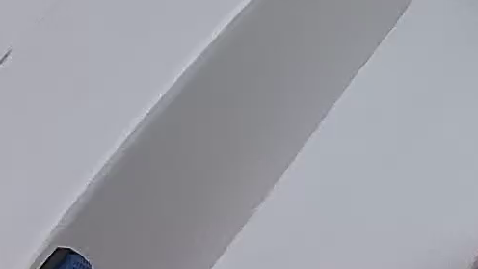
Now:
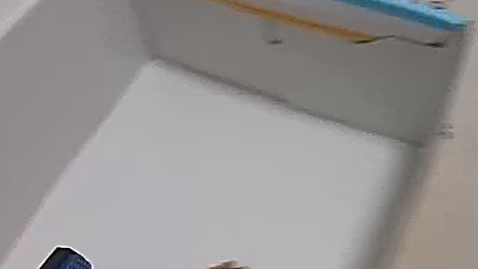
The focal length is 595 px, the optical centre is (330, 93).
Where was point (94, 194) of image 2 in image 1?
[395, 107]
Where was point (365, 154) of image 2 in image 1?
out of view
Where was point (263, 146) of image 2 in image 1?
out of view
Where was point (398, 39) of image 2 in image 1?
out of view
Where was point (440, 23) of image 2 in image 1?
out of view
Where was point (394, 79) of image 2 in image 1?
out of view
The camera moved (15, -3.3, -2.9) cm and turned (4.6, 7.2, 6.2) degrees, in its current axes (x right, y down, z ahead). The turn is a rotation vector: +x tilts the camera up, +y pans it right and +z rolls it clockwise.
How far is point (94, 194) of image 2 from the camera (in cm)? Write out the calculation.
Match in image 1: (395, 107)
Lens distortion: too large to triangulate
Depth ≈ 36.2 cm
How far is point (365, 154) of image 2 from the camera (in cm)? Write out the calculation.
Match in image 1: out of view, so can't triangulate
Depth ≈ 38.2 cm
